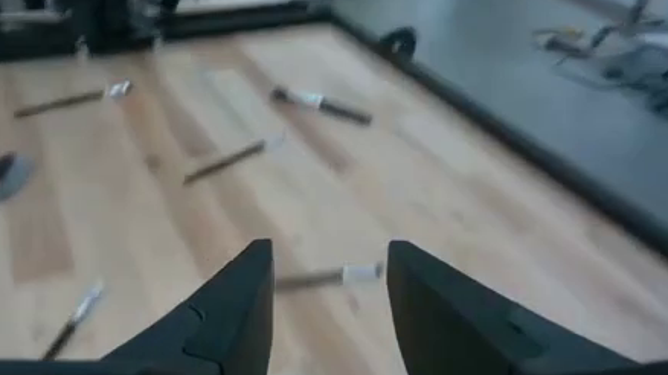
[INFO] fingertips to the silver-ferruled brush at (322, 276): 0.319 m
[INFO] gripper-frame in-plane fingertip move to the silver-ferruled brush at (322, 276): right: 0.021 m, then down: 0.174 m
